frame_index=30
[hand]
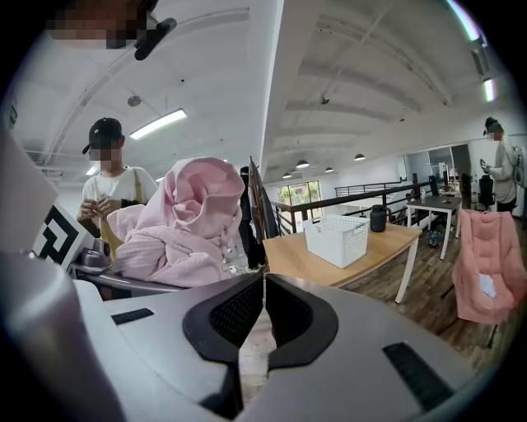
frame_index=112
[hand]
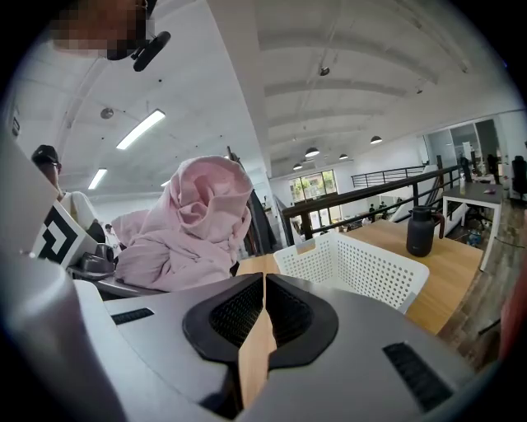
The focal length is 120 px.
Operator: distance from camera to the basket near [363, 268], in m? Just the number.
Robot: 0.30
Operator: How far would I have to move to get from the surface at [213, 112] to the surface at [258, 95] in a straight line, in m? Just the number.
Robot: 2.63
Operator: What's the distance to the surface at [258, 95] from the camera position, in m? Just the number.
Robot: 0.95
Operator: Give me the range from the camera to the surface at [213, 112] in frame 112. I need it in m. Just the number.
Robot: 2.67
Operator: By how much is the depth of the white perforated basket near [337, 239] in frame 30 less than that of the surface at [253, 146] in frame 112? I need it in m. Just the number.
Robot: 4.62
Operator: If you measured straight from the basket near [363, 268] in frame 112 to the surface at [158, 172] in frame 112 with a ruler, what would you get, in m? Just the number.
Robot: 6.86
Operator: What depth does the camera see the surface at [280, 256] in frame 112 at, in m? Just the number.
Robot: 0.41
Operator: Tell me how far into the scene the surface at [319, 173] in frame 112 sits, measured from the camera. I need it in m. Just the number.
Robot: 6.88
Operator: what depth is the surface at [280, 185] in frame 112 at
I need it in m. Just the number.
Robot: 7.08
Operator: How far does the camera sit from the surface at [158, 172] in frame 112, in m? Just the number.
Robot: 4.42
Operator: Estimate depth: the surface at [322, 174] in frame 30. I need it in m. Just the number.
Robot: 7.04
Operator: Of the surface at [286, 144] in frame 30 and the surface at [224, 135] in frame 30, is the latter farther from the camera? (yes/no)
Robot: No
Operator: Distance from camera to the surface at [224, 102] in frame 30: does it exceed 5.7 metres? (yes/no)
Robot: No
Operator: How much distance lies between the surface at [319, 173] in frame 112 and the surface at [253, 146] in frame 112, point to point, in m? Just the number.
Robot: 4.18
